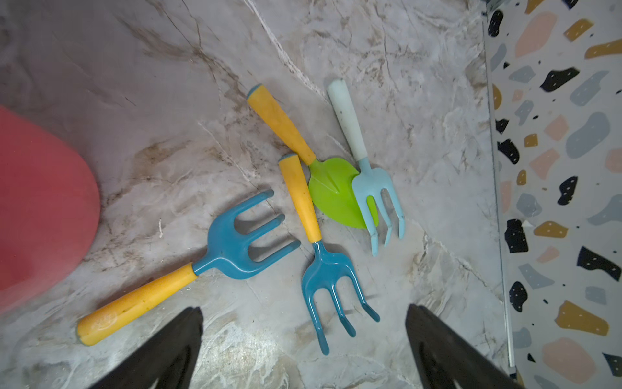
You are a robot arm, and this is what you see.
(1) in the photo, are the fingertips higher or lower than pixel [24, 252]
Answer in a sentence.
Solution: The fingertips are lower in the photo.
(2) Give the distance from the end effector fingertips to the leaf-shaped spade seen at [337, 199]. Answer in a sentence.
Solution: The leaf-shaped spade seen at [337, 199] is located 195 mm from the end effector's fingertips.
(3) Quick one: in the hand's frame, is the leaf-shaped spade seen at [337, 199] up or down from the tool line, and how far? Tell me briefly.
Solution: The gripper should go 44 mm down.
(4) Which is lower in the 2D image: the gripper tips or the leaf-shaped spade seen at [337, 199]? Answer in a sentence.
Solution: The gripper tips are lower in the 2D image.
